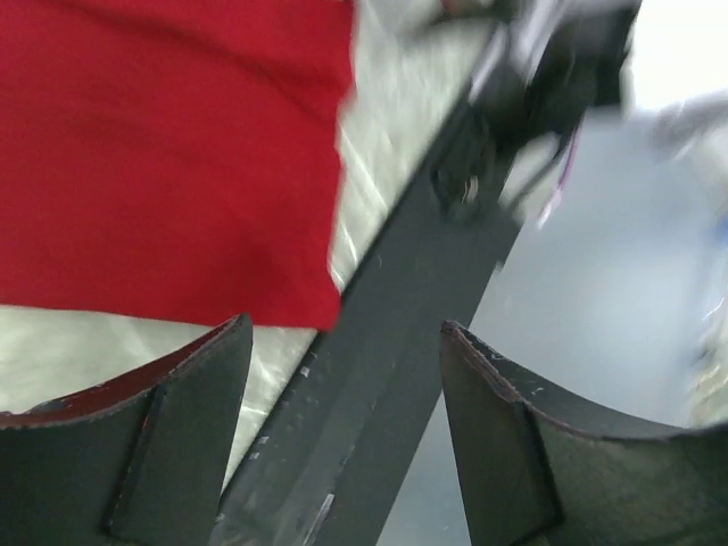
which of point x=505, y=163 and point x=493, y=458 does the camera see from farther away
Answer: Point x=505, y=163
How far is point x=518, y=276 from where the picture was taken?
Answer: 45 centimeters
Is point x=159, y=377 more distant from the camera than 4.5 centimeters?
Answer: Yes
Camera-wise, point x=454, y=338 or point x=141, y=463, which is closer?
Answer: Point x=141, y=463
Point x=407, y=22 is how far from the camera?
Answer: 42 centimeters
